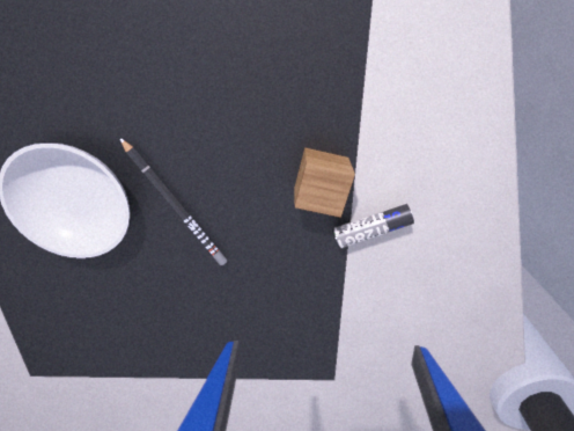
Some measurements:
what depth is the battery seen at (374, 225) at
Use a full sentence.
The battery seen at (374, 225) lies at roughly 315 mm from the camera.
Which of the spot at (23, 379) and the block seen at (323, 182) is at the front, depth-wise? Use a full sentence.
Of the spot at (23, 379) and the block seen at (323, 182), the lower depth value goes to the block seen at (323, 182).
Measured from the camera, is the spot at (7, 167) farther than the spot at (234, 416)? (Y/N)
N
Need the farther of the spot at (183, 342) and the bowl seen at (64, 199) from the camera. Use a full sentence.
Between the spot at (183, 342) and the bowl seen at (64, 199), the greater distance from the camera belongs to the spot at (183, 342).
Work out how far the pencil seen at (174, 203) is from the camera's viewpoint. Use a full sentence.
The pencil seen at (174, 203) is at a depth of 318 mm.
